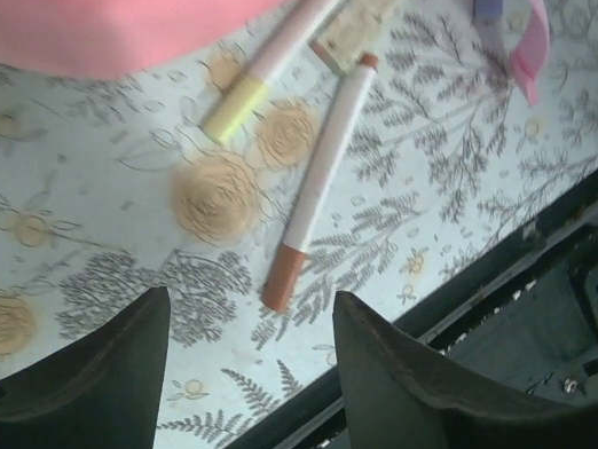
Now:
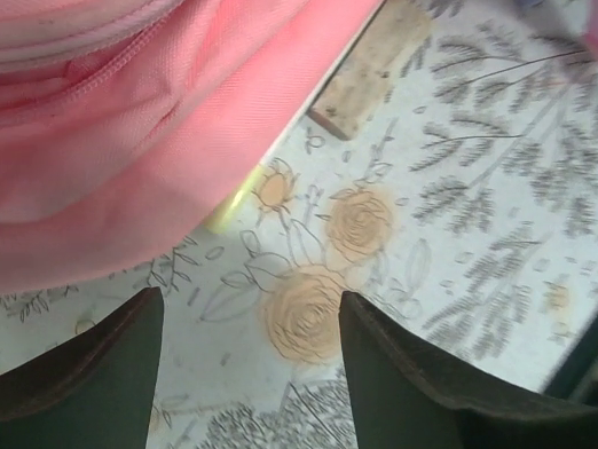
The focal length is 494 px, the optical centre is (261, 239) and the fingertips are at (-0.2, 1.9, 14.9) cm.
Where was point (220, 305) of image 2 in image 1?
[141, 155]
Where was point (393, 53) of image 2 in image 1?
out of view
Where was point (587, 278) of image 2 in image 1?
[441, 258]
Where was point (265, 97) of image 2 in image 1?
out of view
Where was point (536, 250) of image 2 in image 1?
[414, 219]
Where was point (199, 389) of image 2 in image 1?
[93, 224]
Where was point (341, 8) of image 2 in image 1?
out of view
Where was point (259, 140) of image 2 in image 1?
[233, 15]
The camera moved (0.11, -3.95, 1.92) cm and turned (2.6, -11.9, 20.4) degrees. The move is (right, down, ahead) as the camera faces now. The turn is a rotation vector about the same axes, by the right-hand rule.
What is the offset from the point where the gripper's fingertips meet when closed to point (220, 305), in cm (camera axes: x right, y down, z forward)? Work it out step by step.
Match in image 1: (141, 155)
Lens distortion: small
Without the rotation = (141, 155) rotated by (-2.6, 11.9, -20.4) degrees = (227, 207)
Disparity in y = 207 − 305 = -98 px
Pixels from centre = 207 − 239 = -32 px
Depth = (focal length × move down − pixels from centre × move ahead) ÷ disparity = (494 × (-3.95) − (-32) × 1.92) ÷ (-98) = (-1951.3 − (-61.44)) ÷ (-98) = -1889.86 ÷ (-98) = 19.3 cm
Right of the camera = (x − centre x) × depth ÷ focal length = (220 − 261) × 19.3 ÷ 494 = -1.6 cm
Down from the camera = (y − centre y) × depth ÷ focal length = (305 − 239) × 19.3 ÷ 494 = 2.6 cm
Offset = (right, down, depth) − fingertips = (-1.6, 2.6, 19.3) − (-0.2, 1.9, 14.9) = (-1.4, 0.7, 4.4) cm
Between the fingers? no
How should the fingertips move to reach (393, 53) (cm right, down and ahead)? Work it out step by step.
Match in image 1: out of view, so can't triangulate
Depth by eye ≈ 18.5 cm
Right of the camera = (x − centre x) × depth ÷ focal length = (393 − 261) × 18.5 ÷ 494 = 4.9 cm
Down from the camera = (y − centre y) × depth ÷ focal length = (53 − 239) × 18.5 ÷ 494 = -7.0 cm
Offset = (right, down, depth) − fingertips = (4.9, -7.0, 18.5) − (-0.2, 1.9, 14.9) = (5.1, -8.9, 3.6) cm
Between the fingers? no
